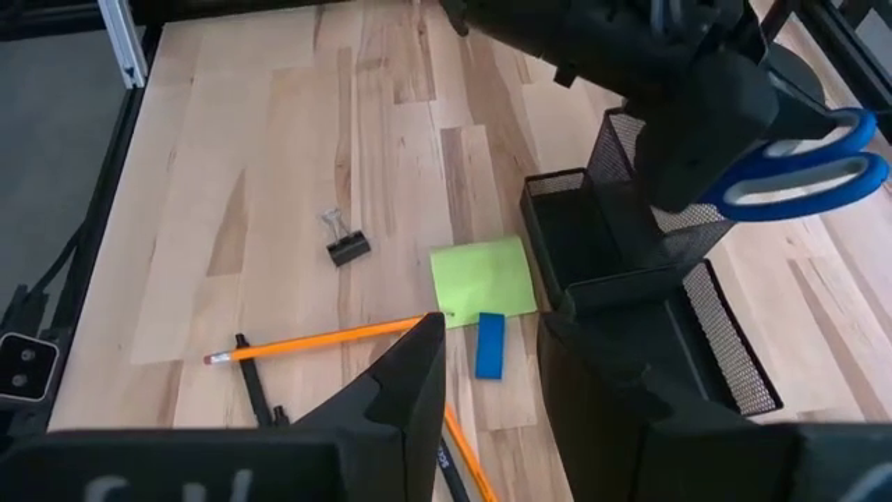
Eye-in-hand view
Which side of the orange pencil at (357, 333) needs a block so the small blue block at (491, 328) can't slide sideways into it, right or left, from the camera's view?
right
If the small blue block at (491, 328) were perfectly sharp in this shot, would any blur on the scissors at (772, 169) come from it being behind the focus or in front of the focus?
in front of the focus
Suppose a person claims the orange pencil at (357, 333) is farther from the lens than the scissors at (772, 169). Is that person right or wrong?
right
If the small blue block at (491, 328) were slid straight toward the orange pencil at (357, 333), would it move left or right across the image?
left
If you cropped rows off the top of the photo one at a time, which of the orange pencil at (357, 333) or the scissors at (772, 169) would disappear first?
the scissors
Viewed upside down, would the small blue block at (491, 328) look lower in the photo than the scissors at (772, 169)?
no
